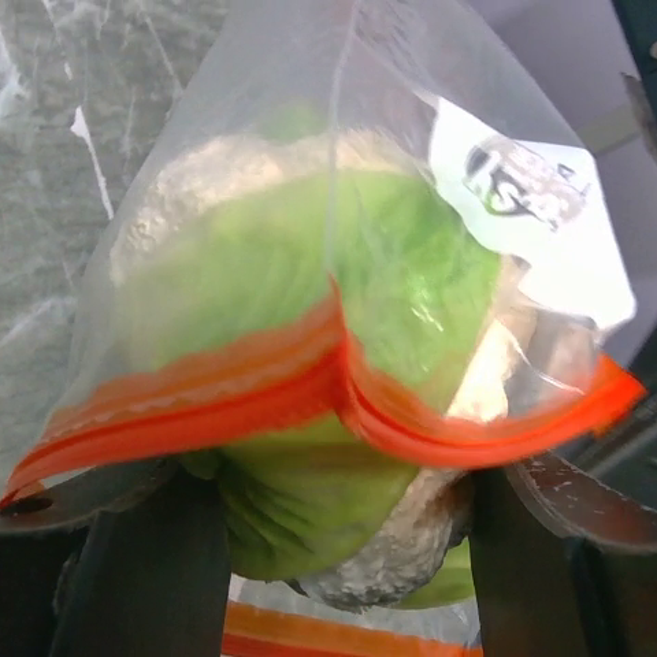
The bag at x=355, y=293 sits 6.6 cm from the gripper's fingertips.
